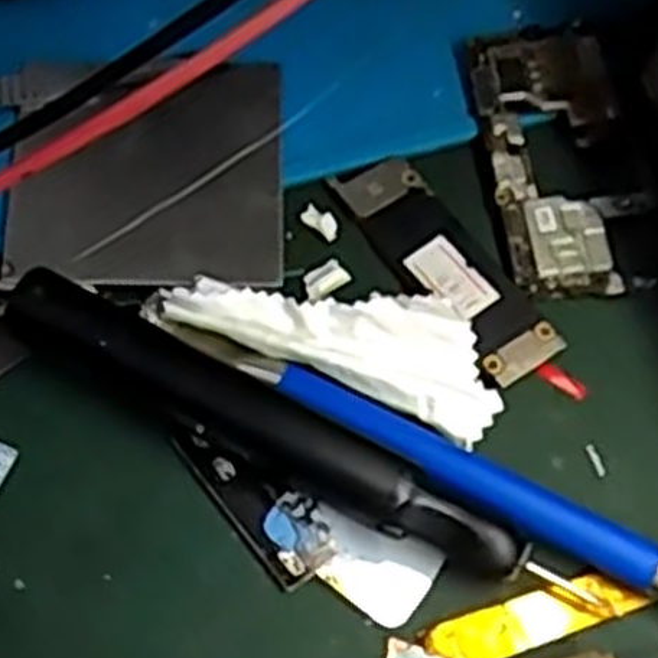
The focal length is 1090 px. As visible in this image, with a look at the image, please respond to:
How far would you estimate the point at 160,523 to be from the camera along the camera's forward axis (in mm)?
239

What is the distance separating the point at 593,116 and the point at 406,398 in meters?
0.094

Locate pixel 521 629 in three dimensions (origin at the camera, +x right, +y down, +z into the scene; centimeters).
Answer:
(4.1, 6.5, 23.7)

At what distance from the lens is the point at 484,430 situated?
0.257m

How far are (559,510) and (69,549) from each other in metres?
0.106

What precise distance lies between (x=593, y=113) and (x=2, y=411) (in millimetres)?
164

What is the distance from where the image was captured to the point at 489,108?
29.3 cm

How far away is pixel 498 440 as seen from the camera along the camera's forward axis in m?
0.258

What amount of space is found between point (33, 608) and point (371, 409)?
3.44 inches

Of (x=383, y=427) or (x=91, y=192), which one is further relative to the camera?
(x=91, y=192)

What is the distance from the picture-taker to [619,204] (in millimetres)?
285

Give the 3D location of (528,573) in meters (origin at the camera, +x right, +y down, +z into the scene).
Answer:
(0.042, 0.053, 0.238)

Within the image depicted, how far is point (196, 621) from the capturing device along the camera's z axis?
0.755ft

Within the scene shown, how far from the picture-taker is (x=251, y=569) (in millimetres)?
237

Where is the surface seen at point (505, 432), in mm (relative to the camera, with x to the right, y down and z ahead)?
(40, 24, 259)

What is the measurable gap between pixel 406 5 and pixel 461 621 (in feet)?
0.533

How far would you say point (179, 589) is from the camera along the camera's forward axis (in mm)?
233

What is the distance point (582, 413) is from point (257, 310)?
7.8cm

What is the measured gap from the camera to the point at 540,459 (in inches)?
10.12
